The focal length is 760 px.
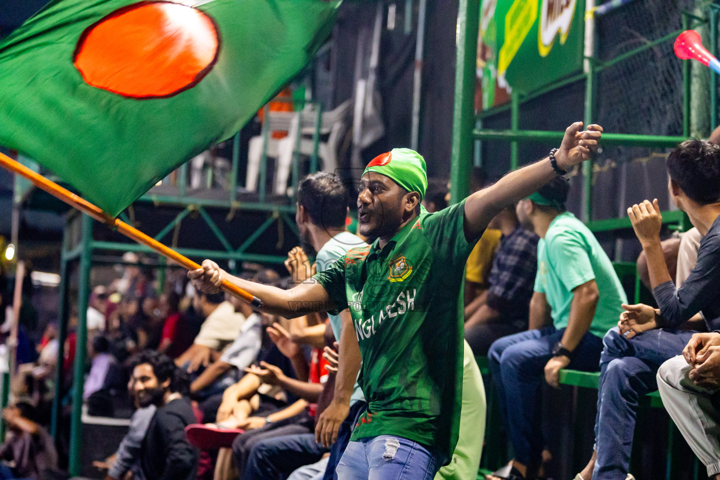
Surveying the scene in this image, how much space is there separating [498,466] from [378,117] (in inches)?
304

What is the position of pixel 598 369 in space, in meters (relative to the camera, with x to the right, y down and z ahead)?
(1.25, 0.68, 3.95)

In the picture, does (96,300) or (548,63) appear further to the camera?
(96,300)

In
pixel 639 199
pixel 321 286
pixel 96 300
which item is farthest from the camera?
pixel 96 300

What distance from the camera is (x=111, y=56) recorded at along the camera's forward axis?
3.26m

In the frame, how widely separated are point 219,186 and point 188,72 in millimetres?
10533

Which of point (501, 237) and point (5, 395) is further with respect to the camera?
point (5, 395)

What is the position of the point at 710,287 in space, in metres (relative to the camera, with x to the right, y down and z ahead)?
(1.35, 0.18, 2.90)

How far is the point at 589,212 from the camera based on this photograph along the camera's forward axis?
568 cm

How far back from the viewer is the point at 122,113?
3127mm

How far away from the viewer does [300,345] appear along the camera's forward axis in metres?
5.26

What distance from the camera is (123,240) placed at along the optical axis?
9.44m

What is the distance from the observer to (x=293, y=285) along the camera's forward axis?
3529 mm

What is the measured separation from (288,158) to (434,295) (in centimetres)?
807

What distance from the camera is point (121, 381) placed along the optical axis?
9.23 m

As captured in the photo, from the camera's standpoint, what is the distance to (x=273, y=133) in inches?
479

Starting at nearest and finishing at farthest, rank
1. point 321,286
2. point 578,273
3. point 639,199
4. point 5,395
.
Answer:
point 321,286, point 578,273, point 639,199, point 5,395

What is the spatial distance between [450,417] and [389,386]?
0.76 ft

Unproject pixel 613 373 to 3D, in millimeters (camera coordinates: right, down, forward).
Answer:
(1115, 586, 3318)

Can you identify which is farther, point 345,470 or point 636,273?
point 636,273

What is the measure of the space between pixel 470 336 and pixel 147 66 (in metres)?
2.60

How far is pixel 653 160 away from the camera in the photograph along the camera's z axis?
5375 millimetres

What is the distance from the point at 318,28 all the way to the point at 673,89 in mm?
3117
